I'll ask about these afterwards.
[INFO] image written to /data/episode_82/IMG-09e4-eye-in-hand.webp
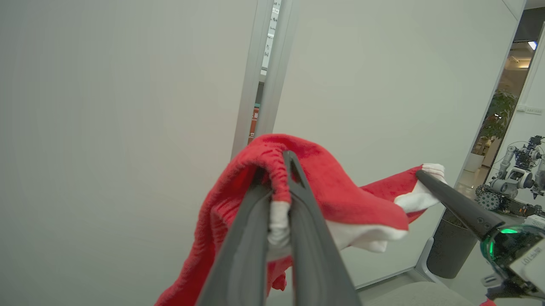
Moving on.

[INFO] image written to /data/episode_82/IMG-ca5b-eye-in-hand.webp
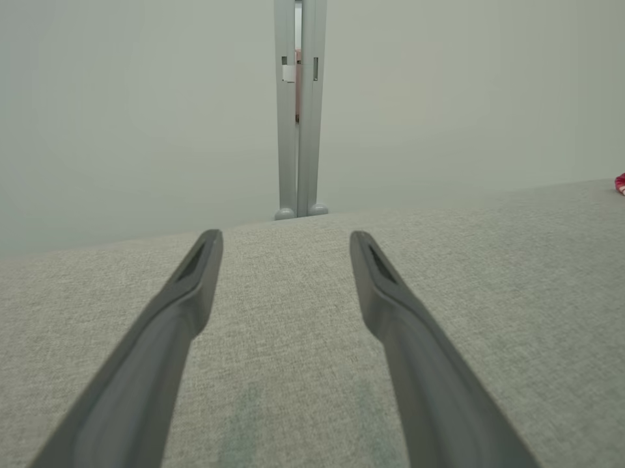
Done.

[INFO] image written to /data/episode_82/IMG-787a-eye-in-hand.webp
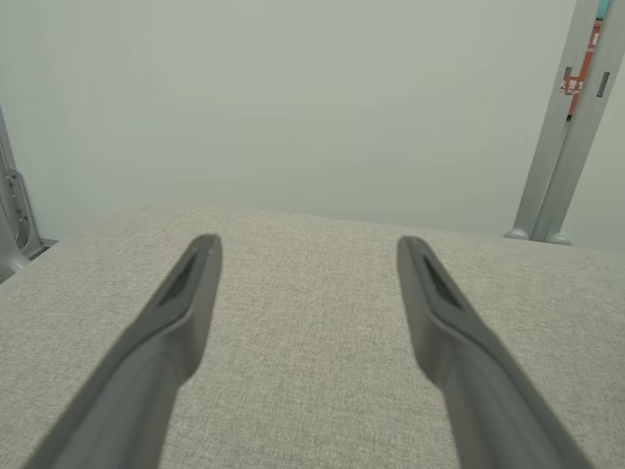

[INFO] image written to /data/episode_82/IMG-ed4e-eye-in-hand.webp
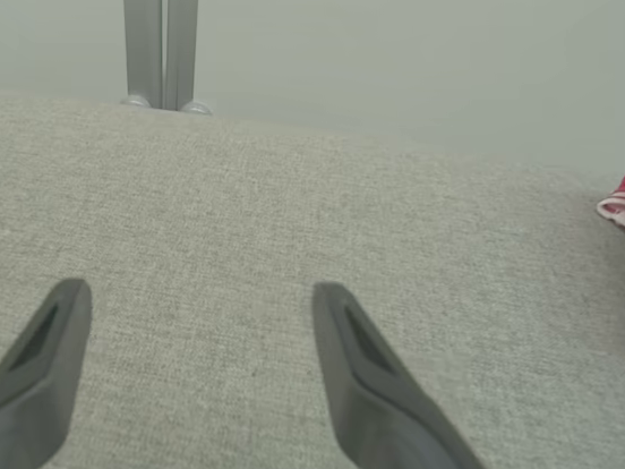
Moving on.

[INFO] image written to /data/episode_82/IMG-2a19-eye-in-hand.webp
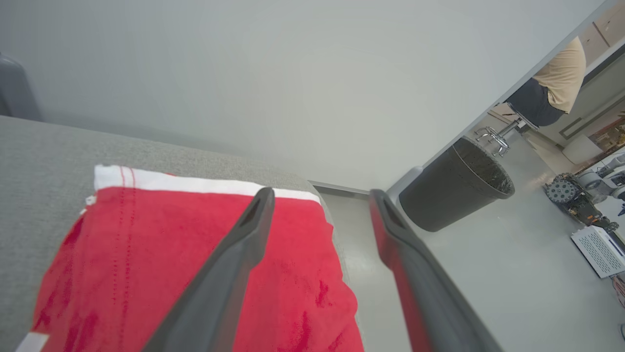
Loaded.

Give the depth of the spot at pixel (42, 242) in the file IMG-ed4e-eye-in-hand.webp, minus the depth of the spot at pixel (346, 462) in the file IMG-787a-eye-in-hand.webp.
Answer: -3.8 cm
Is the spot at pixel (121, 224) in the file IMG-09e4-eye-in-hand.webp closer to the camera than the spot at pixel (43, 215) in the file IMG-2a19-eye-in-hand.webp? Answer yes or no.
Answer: no
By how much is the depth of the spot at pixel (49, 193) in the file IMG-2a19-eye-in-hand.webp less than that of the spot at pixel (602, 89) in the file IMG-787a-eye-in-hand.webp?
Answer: 45.3 cm
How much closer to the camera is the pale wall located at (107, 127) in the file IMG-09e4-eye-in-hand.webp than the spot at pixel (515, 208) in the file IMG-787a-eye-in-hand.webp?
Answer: 40.3 cm
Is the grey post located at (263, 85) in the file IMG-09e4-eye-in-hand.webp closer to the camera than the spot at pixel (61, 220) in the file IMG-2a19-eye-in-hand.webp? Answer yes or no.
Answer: no
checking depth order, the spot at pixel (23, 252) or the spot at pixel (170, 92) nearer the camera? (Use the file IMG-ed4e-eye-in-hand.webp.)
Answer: the spot at pixel (23, 252)
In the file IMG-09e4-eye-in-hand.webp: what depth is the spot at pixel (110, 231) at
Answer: about 37.8 cm
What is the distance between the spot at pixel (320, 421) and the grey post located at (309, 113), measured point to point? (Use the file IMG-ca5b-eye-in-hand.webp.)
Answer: about 50.4 cm
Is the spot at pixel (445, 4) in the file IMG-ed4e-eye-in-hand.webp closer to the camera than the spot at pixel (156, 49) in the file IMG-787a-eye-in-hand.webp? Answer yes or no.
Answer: yes
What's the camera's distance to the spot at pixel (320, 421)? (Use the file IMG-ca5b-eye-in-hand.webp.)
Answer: about 12.6 cm
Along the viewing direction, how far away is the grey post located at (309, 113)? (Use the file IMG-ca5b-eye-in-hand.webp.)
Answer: about 54.4 cm
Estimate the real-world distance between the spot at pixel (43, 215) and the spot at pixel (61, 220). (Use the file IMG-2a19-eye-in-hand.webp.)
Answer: about 1.4 cm
